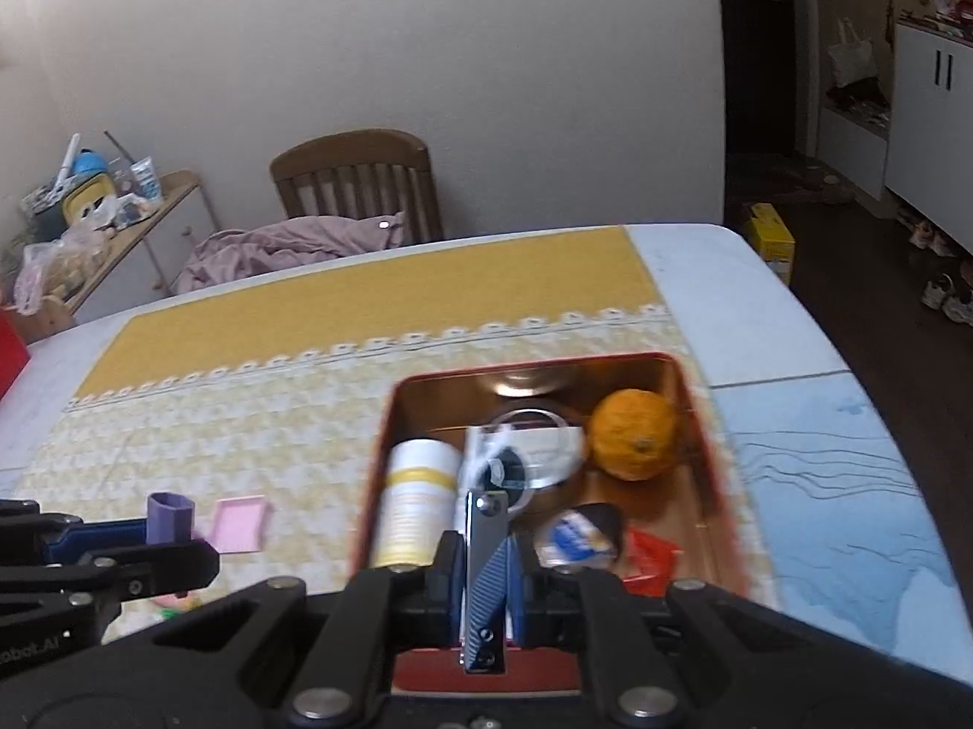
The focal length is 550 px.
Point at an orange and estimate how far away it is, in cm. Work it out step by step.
Position in the image: (632, 424)
Opposite edges: (633, 388), (633, 482)
Apparent size = 482 - 388 = 94 px
True size: about 5.4 cm
Distance from the camera = focal length * true size / apparent size = 550 * 5.4 / 94 = 31.6 cm
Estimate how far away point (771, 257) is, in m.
1.382
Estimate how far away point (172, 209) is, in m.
1.044
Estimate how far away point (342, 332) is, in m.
0.521
